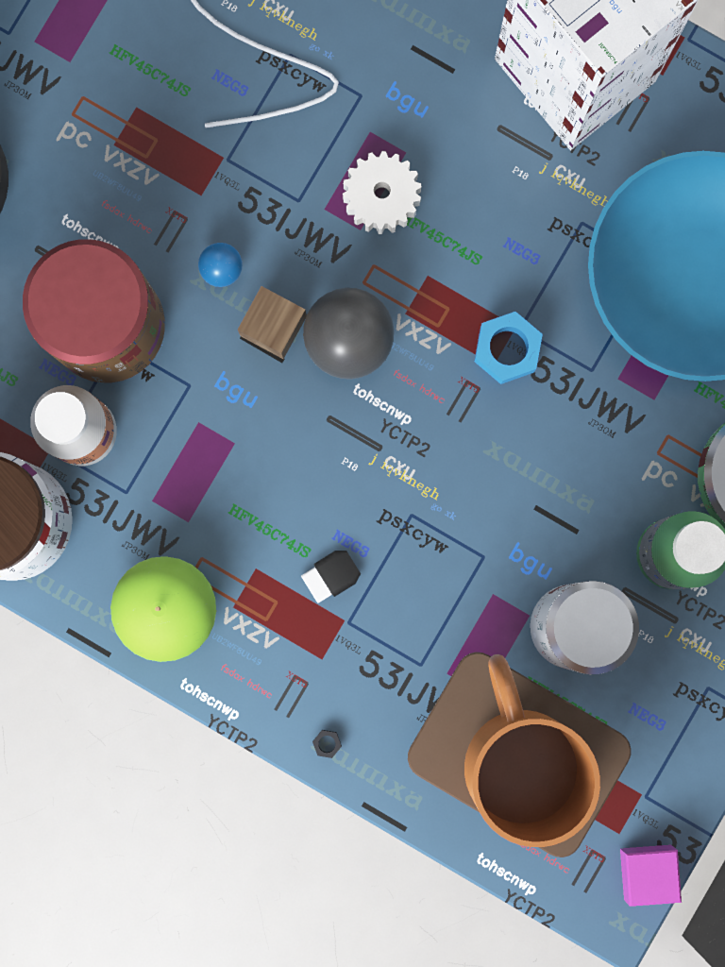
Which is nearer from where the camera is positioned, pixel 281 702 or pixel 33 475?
pixel 33 475

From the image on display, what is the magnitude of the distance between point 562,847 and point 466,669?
0.120 meters

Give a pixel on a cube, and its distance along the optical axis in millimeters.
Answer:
(650,875), 1307 millimeters

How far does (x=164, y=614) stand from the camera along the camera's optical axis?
1291 mm

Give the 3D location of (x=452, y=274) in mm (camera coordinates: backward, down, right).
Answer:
(-1362, -133, 57)

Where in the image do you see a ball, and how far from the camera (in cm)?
[348,333], 130.4 cm

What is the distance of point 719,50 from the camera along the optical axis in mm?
1370

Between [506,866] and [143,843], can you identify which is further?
[143,843]

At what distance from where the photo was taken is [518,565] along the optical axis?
135.1 cm

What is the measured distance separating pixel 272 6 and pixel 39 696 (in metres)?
1.018

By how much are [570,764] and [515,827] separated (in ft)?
0.194

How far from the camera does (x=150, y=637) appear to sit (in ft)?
4.245

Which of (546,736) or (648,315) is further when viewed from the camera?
(648,315)

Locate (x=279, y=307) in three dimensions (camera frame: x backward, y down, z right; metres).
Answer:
(-1.330, -0.110, -0.051)

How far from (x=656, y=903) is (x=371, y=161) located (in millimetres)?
493

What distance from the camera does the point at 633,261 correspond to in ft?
4.454

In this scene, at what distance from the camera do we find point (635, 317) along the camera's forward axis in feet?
4.433

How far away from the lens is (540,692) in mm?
1274

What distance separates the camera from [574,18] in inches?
46.48
